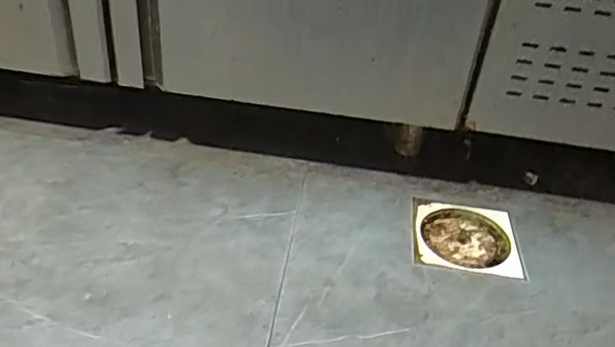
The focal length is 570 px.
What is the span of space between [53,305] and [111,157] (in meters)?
0.420

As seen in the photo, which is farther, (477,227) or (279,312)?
(477,227)

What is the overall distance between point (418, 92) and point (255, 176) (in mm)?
375

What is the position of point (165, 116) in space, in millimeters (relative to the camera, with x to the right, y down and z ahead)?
(-304, -121, 1222)

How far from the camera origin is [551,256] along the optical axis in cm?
107.5

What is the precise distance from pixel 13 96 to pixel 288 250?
713 millimetres

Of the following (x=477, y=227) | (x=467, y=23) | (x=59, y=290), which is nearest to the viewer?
(x=59, y=290)

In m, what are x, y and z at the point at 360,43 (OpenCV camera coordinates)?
(0.122, -0.302, 1.325)

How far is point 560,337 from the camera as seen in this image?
92.2 cm

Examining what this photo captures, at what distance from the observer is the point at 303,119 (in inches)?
46.31

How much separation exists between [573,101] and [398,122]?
12.86 inches

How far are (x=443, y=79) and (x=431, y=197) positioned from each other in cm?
26.6

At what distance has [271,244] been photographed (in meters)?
1.037

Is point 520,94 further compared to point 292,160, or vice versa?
point 292,160

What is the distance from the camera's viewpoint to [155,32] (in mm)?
1236

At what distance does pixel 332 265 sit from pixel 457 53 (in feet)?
1.481

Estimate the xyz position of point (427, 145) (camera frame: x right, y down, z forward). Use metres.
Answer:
(0.252, -0.058, 1.200)

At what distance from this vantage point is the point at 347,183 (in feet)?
4.052

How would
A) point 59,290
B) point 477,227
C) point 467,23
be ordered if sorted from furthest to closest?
point 477,227, point 467,23, point 59,290

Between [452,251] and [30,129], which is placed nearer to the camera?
[452,251]

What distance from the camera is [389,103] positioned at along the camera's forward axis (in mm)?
1175

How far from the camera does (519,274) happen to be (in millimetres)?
1038

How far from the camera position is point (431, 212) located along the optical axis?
3.890ft
